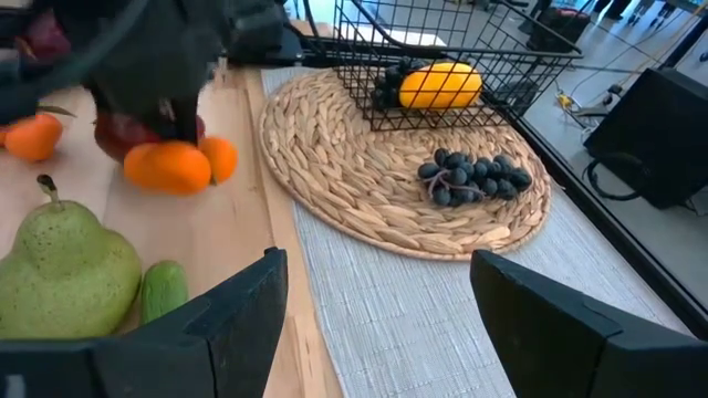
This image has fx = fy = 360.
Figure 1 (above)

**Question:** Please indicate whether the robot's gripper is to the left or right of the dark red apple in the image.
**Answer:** right

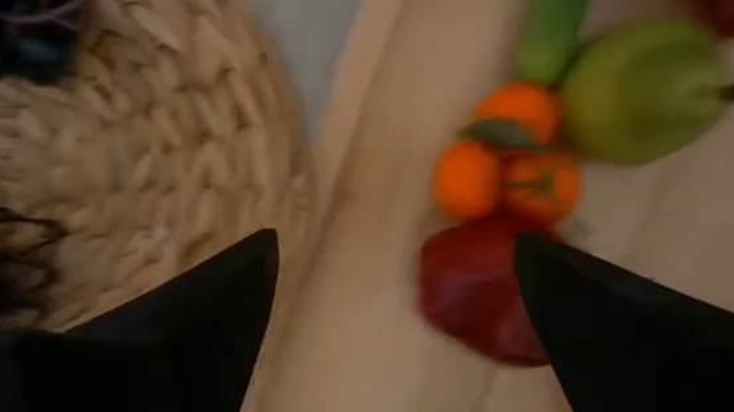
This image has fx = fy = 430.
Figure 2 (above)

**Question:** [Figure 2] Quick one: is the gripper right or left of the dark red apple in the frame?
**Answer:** left

